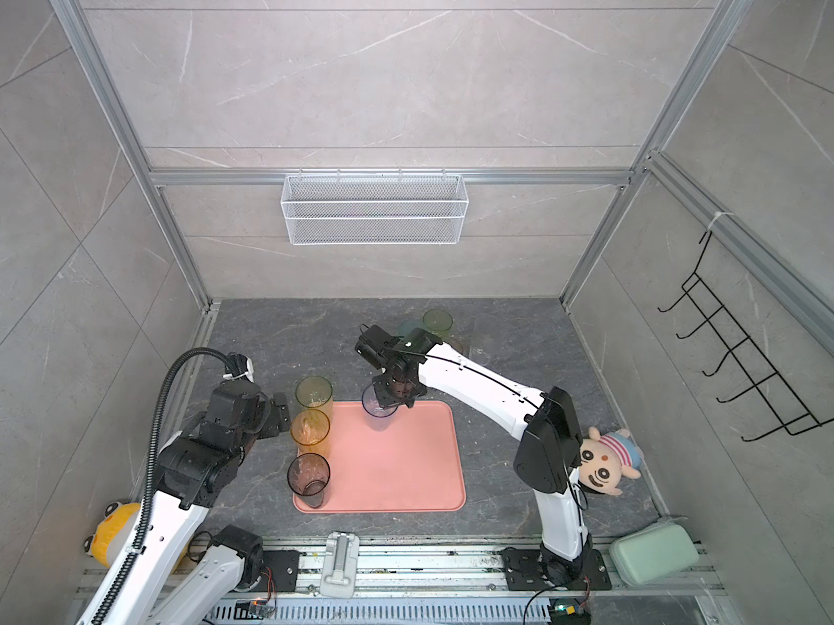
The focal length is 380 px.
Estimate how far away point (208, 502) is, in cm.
47.4
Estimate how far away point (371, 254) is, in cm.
114.6
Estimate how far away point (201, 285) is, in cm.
120.9
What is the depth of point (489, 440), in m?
0.931
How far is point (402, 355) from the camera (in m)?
0.607
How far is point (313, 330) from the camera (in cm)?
115.7
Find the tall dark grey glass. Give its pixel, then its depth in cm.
(307, 479), 83.7 cm
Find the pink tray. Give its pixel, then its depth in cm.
(346, 466), 93.9 cm
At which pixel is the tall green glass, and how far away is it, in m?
(310, 388), 0.863 m
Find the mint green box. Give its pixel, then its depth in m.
(630, 561), 0.724 m
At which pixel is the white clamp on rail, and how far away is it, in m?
(338, 579), 0.718 m
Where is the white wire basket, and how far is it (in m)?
(328, 216), 0.957 m
